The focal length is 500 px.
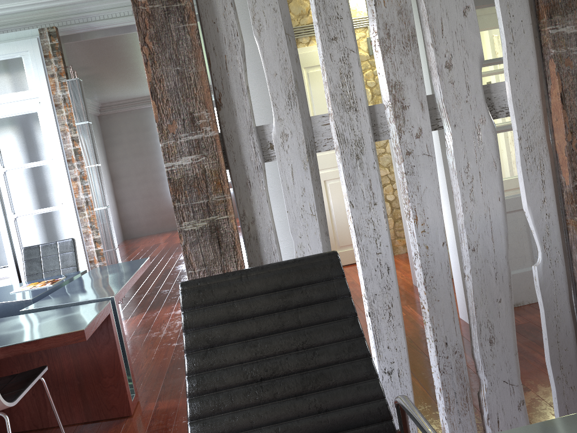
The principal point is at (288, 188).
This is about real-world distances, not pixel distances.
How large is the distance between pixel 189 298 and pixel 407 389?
2.87 feet

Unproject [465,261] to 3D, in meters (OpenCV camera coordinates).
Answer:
(0.60, 0.25, 1.68)

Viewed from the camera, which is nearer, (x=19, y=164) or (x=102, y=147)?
(x=19, y=164)

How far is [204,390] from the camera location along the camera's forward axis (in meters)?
1.22

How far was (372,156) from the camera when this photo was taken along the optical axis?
63.7 inches

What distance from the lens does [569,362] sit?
5.67 ft

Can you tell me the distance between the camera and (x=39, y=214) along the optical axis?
4927 mm

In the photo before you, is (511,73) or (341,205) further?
(341,205)

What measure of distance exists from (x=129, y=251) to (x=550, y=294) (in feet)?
27.8

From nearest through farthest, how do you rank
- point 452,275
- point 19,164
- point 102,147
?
point 452,275 < point 19,164 < point 102,147

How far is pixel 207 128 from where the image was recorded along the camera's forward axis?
1516 millimetres

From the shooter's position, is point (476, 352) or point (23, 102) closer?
point (476, 352)

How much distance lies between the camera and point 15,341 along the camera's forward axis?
2.33 m

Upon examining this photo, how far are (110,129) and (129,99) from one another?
0.81m

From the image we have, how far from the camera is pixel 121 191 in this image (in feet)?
36.2

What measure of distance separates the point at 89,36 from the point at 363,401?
16.1 ft

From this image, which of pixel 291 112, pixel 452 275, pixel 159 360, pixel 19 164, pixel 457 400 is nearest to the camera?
pixel 291 112

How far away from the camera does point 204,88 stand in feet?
4.95

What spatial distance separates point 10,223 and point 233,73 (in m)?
3.89

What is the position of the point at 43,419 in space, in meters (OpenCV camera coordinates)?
(-1.39, 1.31, 2.83)

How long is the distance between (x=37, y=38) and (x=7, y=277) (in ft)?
7.21

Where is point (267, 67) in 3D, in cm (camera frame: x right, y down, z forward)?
(-6, -38, 157)

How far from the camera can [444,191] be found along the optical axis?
3164 mm
